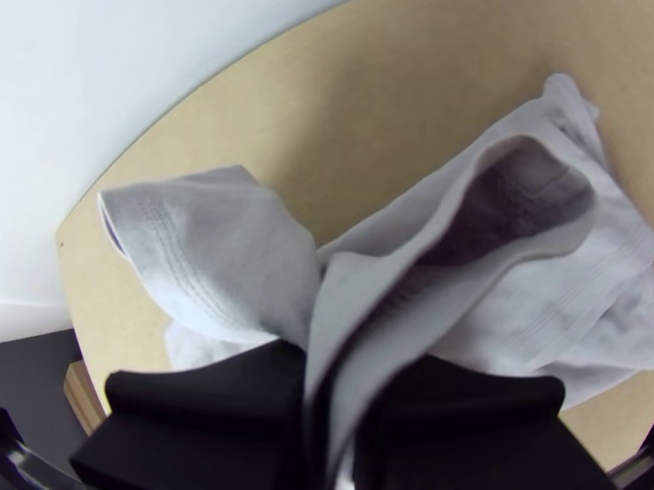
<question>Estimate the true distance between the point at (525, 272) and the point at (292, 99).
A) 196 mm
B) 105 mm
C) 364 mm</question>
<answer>A) 196 mm</answer>
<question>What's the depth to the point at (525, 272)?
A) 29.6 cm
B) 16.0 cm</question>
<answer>B) 16.0 cm</answer>
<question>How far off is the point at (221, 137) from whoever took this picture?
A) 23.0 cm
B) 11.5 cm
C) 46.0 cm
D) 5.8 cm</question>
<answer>A) 23.0 cm</answer>
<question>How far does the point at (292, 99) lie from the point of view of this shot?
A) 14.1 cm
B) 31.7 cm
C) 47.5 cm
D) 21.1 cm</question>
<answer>D) 21.1 cm</answer>
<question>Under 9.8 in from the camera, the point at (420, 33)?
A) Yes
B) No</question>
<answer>A) Yes</answer>
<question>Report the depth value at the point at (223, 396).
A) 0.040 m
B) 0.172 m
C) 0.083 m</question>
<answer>A) 0.040 m</answer>
